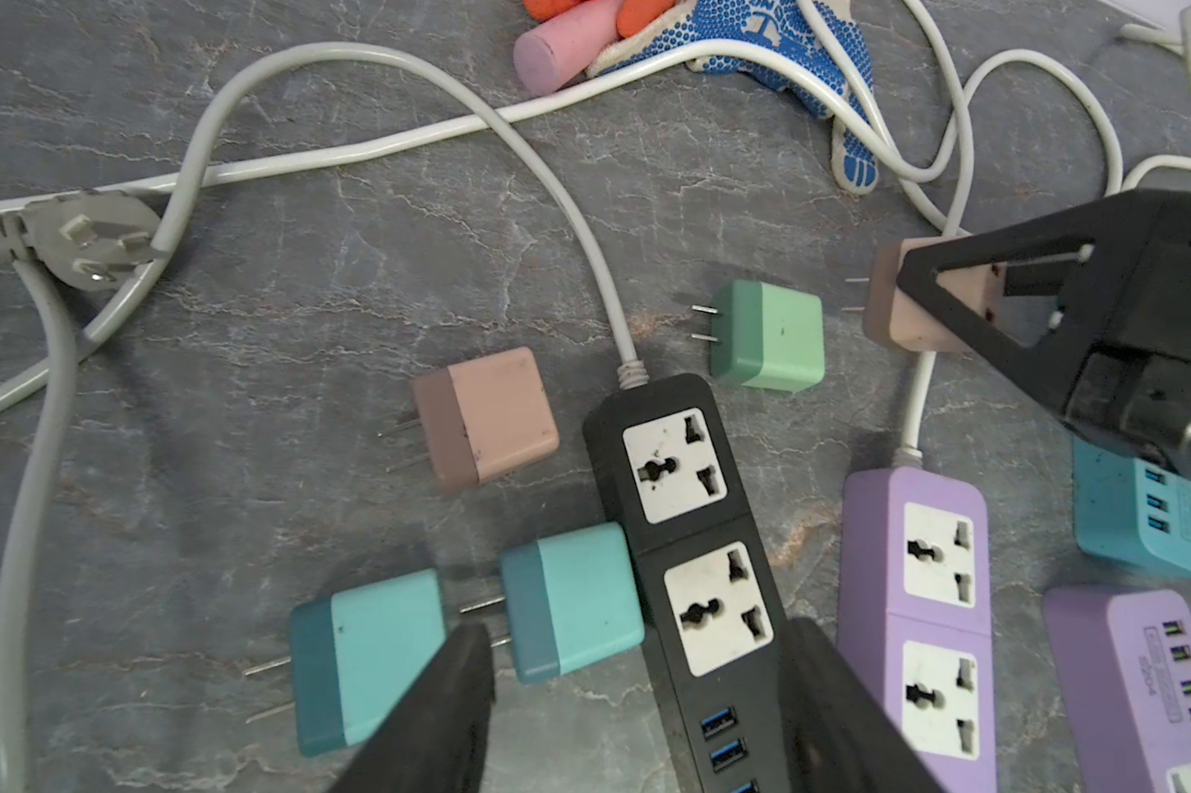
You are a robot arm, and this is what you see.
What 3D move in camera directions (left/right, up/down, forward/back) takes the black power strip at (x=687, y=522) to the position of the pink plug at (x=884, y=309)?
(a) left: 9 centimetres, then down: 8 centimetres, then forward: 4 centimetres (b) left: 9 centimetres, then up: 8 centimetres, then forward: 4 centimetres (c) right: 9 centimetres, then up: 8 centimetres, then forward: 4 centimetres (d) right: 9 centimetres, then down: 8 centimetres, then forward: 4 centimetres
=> (c)
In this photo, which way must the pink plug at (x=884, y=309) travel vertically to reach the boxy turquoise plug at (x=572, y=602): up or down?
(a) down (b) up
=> (a)
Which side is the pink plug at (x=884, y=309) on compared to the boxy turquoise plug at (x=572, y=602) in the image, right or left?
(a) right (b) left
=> (a)
